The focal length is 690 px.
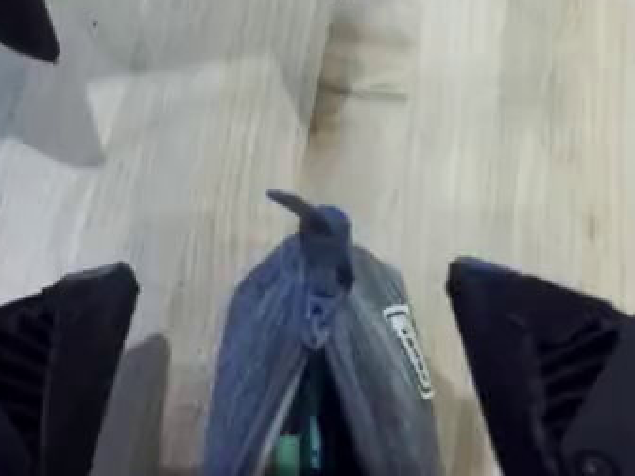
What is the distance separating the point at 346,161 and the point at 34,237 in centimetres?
14.8

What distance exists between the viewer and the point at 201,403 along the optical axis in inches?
11.66

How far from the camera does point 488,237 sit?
33.5 centimetres

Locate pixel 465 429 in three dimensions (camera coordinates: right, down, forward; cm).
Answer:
(6.5, 8.5, 31.0)

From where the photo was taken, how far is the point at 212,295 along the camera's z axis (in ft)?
1.015

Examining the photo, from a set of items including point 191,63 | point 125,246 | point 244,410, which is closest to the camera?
point 244,410

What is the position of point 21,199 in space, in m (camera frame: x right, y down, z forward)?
(-0.134, -0.018, 0.308)

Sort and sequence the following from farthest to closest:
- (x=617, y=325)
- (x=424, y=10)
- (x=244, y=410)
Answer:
(x=424, y=10) → (x=244, y=410) → (x=617, y=325)

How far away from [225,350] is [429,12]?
0.680ft

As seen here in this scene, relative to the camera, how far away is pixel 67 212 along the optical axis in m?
0.310

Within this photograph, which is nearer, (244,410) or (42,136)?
(244,410)

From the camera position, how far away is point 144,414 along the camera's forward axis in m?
0.292

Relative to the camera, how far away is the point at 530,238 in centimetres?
33.8

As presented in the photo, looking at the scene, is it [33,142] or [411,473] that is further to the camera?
[33,142]

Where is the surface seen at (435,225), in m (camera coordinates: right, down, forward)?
(0.056, -0.006, 0.333)

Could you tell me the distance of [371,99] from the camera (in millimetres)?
345

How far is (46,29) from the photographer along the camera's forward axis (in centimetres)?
22.7

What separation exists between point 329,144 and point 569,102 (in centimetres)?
12.8

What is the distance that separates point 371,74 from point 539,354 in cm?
23.2

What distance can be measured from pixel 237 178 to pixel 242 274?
0.046m

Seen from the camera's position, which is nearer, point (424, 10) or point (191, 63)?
point (191, 63)

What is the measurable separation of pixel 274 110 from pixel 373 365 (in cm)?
15.8

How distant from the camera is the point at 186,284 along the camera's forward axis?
309 millimetres
